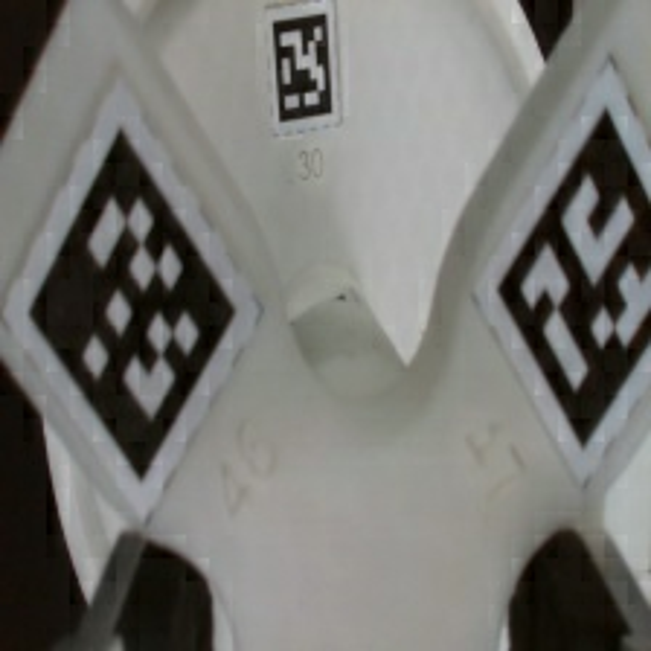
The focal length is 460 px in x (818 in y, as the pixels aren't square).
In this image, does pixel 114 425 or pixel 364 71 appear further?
pixel 364 71

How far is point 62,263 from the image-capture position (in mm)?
61

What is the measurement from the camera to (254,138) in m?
0.168

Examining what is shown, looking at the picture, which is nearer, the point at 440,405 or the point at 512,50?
the point at 440,405

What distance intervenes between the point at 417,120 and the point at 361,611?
12.7 cm

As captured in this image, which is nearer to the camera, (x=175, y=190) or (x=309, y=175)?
(x=175, y=190)

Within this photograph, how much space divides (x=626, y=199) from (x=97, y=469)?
0.074 meters

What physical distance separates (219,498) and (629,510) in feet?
0.574

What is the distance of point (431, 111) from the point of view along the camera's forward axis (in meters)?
0.174

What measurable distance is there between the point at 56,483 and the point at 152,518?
13.5cm

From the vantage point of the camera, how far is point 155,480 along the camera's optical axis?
0.064 metres

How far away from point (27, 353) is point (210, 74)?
115mm

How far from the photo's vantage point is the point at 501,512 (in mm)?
68

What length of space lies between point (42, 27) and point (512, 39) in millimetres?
169

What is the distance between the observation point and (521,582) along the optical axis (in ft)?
0.237

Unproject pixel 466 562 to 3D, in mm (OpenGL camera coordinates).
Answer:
(21, -21, -70)

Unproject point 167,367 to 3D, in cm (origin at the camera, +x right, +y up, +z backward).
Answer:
(-2.2, -0.4, -6.3)

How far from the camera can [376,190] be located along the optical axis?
0.575 ft

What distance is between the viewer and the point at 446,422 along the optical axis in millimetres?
66

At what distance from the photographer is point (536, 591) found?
7.0 cm

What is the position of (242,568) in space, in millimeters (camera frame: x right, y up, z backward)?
(-13, -20, -67)
